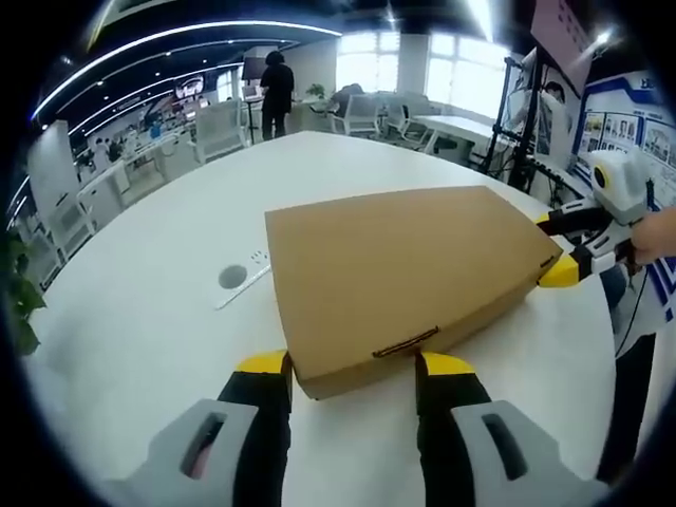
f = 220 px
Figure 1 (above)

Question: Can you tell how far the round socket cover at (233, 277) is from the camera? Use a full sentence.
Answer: In camera coordinates, the round socket cover at (233, 277) has a depth of 25.6 centimeters.

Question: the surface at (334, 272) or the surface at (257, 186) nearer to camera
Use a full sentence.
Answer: Comparing the surface at (334, 272) and the surface at (257, 186), the smaller distance from the camera belongs to the surface at (334, 272).

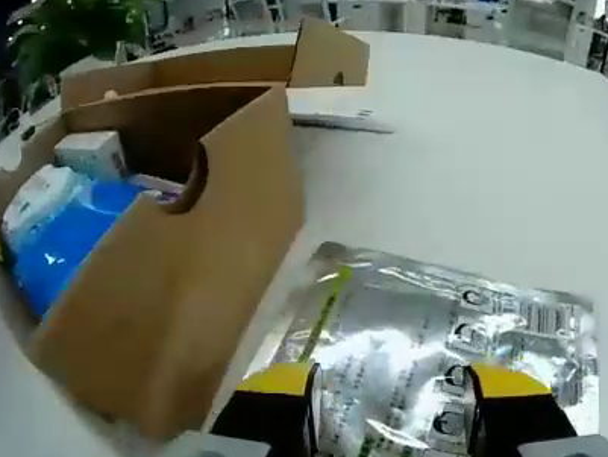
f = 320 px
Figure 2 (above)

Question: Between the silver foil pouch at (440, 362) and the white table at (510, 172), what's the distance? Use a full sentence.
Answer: The segment joining the silver foil pouch at (440, 362) and the white table at (510, 172) has a length of 17.5 centimeters.

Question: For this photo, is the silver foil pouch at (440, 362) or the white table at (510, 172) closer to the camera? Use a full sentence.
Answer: From the camera's viewpoint, the closer of the silver foil pouch at (440, 362) and the white table at (510, 172) is the silver foil pouch.

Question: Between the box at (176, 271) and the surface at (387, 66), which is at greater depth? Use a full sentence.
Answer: Looking at the box at (176, 271) and the surface at (387, 66), the one further back is the surface at (387, 66).

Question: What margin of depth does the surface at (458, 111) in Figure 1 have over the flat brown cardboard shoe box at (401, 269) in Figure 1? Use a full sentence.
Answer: From the viewpoint, the surface at (458, 111) in Figure 1 is farther than the flat brown cardboard shoe box at (401, 269) in Figure 1 by approximately 311.1 centimeters.

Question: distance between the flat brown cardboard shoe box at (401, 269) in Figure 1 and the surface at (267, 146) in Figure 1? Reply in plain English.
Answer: Straight-line distance, the flat brown cardboard shoe box at (401, 269) in Figure 1 to the surface at (267, 146) in Figure 1: 78.6 centimeters.

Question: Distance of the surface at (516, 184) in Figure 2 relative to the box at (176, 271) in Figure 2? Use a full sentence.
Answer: The segment joining the box at (176, 271) in Figure 2 and the surface at (516, 184) in Figure 2 has a length of 23.2 centimeters.

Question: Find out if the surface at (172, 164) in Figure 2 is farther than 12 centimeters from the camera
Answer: yes

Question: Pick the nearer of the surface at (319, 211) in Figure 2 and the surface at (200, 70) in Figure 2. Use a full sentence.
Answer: Between the surface at (319, 211) in Figure 2 and the surface at (200, 70) in Figure 2, the one closer to the camera is the surface at (319, 211) in Figure 2.

